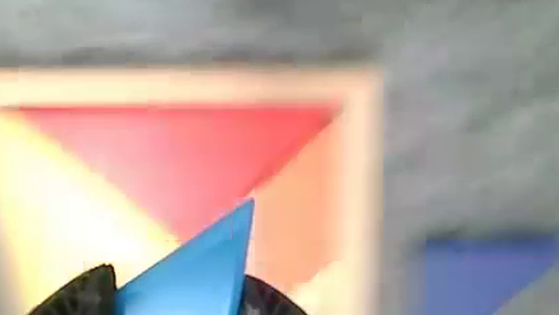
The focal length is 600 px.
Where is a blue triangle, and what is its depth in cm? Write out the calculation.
Position in the image: (472, 276)
Edge pixels: (446, 239), (501, 307)
Span in the image = sqrt((501 - 446)^2 + (307 - 239)^2) = 87 px
Actual span: about 3.1 cm
Depth = focal length * actual span / span in the image = 600 * 3.1 / 87 = 21.4 cm
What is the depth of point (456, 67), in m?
0.18
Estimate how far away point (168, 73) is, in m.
0.17
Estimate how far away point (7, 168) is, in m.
0.19
